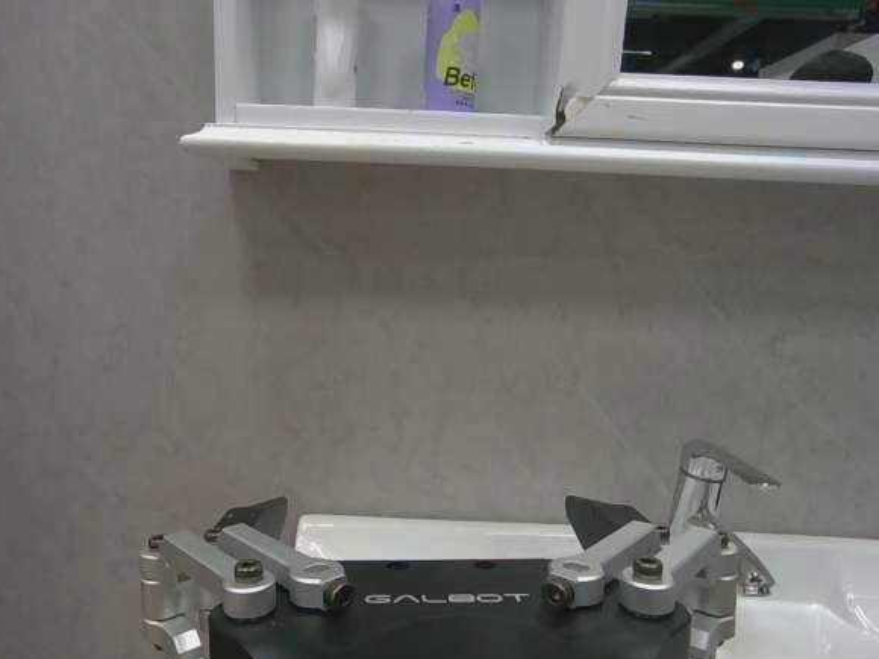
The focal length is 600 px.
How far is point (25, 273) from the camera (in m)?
0.61
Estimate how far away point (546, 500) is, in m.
0.65
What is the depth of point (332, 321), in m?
0.61
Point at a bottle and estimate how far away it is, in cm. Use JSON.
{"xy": [452, 21], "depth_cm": 47.4}
